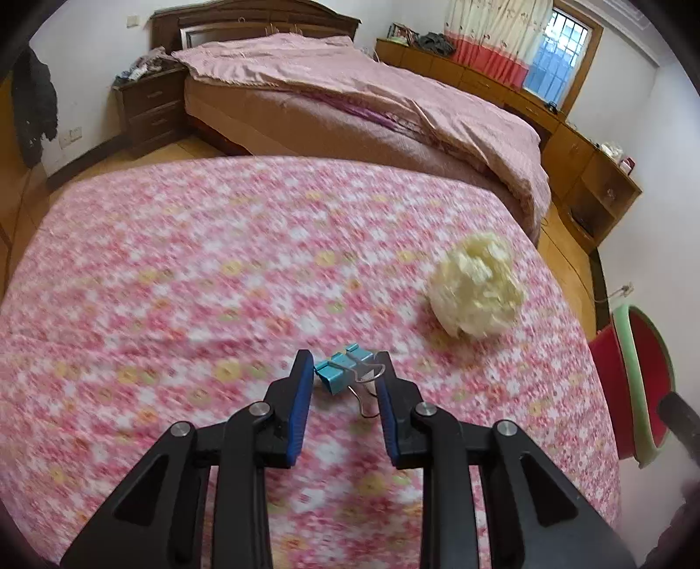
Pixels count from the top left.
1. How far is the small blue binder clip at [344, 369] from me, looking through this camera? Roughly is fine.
108 millimeters.
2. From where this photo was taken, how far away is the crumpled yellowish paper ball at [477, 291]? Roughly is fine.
134 millimeters.
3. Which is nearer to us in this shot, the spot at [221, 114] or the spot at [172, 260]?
The spot at [172, 260].
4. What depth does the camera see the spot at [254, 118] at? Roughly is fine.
892 millimeters.
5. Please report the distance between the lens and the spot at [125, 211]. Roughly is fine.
163 millimeters.
